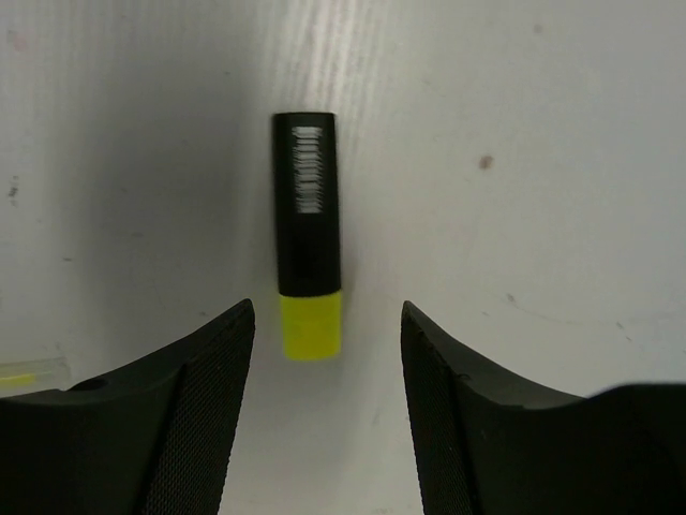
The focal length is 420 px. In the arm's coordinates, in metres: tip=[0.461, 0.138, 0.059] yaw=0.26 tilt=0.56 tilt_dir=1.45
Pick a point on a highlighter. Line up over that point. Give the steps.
Highlighter: at (308, 204)
Spot straight below the gripper: (313, 280)
Offset right in the image ≈ -0.001 m
Offset up in the image ≈ 0.031 m
Image right, in the arm's axes = (cos(yaw), sin(yaw)) = (cos(0.26), sin(0.26)) = (0.966, 0.257)
Image up, in the arm's axes = (-sin(yaw), cos(yaw)) = (-0.257, 0.966)
Move = offset right × image right + offset up × image up = -0.001 × (0.966, 0.257) + 0.031 × (-0.257, 0.966) = (-0.009, 0.030) m
Target = tip + move = (0.461, 0.138) + (-0.009, 0.030) = (0.452, 0.168) m
Distance to move = √((-0.009)² + 0.030²) = 0.031 m
Lined up before moving (within 0.02 m)? 0.031 ≥ 0.02, so no
